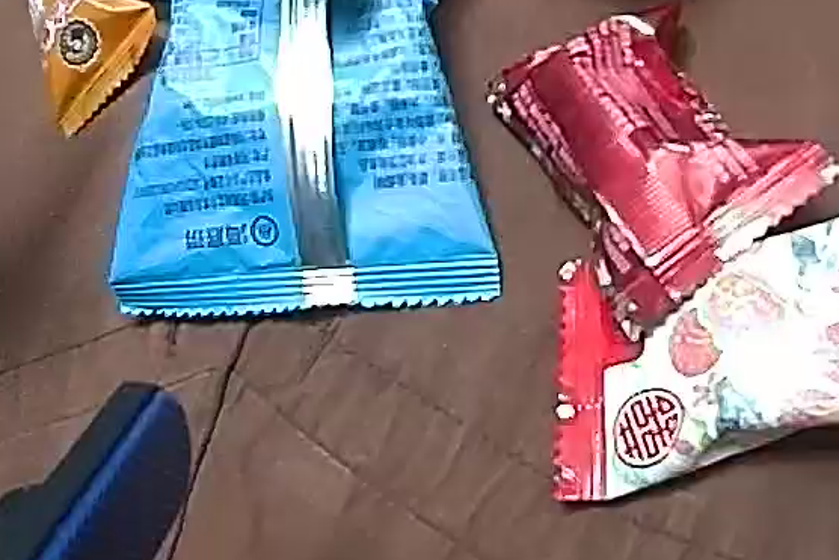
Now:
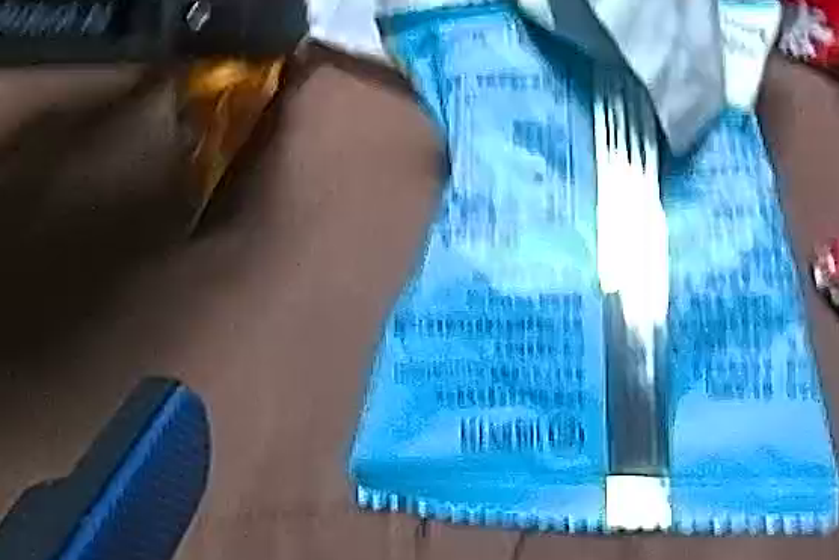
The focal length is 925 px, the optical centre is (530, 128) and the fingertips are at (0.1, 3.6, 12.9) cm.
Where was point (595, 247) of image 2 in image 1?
[274, 72]
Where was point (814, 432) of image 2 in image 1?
[469, 214]
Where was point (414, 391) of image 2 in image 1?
[148, 208]
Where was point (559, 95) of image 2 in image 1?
out of view
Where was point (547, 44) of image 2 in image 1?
out of view
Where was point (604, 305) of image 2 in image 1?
[287, 122]
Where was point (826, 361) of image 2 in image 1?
[481, 155]
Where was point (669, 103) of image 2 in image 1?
out of view
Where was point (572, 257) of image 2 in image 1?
[257, 82]
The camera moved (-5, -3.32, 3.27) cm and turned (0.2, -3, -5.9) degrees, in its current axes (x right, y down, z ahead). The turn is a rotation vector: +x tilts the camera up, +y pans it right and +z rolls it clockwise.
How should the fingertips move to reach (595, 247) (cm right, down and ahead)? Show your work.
In image 1: (274, 72)
Lens distortion: small
Without the rotation = (274, 72) rotated by (-0.2, 3, 5.9) degrees = (332, 53)
Parallax in x = 332 - 595 = -263 px
Pixels from centre = 332 - 530 = -198 px
Depth = (focal length * move right - pixels from centre * move ahead) / parallax = (925 * (-5) - (-198) * 3.27) / (-263) = (-4625 - (-647.46)) / (-263) = -3977.54 / (-263) = 15.1 cm
Right of the camera = (x - centre x) * depth / focal length = (595 - 530) * 15.1 / 925 = 1.1 cm
Down from the camera = (y - centre y) * depth / focal length = (247 - 128) * 15.1 / 925 = 1.9 cm
From the fingertips = (right, down, depth) - fingertips = (1.1, 1.9, 15.1) - (0.1, 3.6, 12.9) = (1.0, -1.7, 2.2) cm
Between the fingers? no
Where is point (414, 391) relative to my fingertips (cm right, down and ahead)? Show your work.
In image 1: (148, 208)
Lens distortion: too large to triangulate
Depth by eye ≈ 14.1 cm
Right of the camera = (x - centre x) * depth / focal length = (414 - 530) * 14.1 / 925 = -1.8 cm
Down from the camera = (y - centre y) * depth / focal length = (391 - 128) * 14.1 / 925 = 4.0 cm
From the fingertips = (right, down, depth) - fingertips = (-1.8, 4.0, 14.1) - (0.1, 3.6, 12.9) = (-1.9, 0.4, 1.2) cm
Between the fingers? maybe
